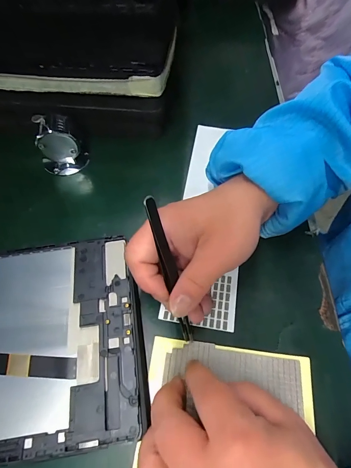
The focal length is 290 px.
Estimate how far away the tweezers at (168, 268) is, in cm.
21.1
